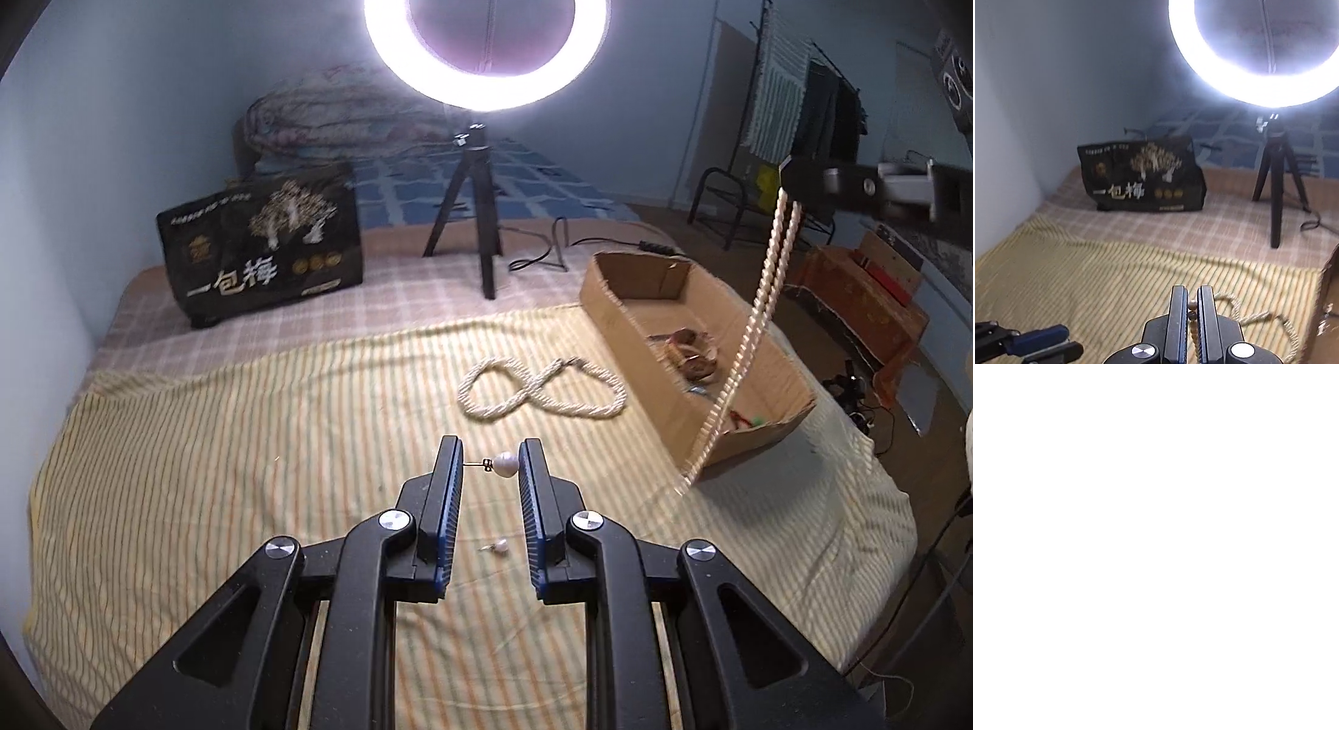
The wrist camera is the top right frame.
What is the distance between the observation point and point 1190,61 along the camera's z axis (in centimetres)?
37.5

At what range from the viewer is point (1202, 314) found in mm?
97

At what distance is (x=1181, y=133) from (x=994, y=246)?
2.121 ft

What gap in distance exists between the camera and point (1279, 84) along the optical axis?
0.347m

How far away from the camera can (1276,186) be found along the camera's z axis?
410 millimetres

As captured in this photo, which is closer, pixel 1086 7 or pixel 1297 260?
pixel 1297 260

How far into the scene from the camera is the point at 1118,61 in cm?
88.6

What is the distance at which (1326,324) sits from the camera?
0.903 ft

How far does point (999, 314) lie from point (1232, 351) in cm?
48.5

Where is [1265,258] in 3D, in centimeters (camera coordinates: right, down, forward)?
(16.2, 11.3, 40.1)

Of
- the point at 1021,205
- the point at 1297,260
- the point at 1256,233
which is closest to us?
the point at 1297,260

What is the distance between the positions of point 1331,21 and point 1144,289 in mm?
445

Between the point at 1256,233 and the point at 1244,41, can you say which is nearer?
the point at 1244,41

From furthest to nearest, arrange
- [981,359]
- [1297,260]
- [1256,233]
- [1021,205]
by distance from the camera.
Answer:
[1021,205]
[1256,233]
[1297,260]
[981,359]

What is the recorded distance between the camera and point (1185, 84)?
3.972ft

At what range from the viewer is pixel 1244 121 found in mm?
903

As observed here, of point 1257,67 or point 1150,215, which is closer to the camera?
point 1257,67

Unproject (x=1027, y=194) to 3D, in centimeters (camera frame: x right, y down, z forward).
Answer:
(-31.5, 2.1, 65.4)

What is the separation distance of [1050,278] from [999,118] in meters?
0.366

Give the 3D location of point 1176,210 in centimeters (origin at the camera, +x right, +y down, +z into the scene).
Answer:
(3.6, 5.3, 54.3)

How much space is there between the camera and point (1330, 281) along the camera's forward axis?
31.7 cm

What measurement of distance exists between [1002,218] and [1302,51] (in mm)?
653

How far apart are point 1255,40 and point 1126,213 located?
15.67 inches
